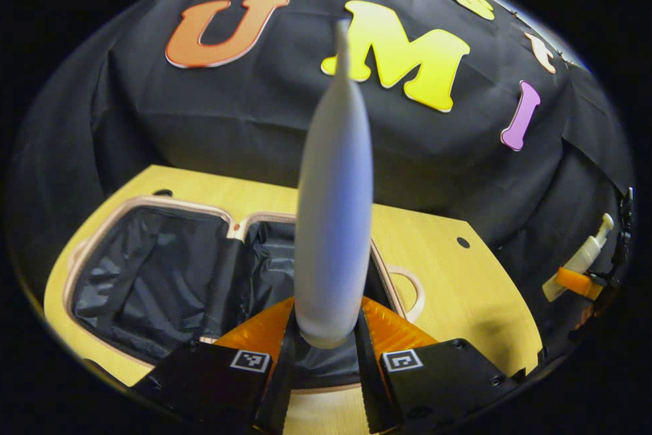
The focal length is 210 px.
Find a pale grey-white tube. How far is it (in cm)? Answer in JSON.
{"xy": [335, 174], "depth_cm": 6.9}
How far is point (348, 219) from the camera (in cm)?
7.3
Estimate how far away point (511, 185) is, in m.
0.590
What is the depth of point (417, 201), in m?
0.623
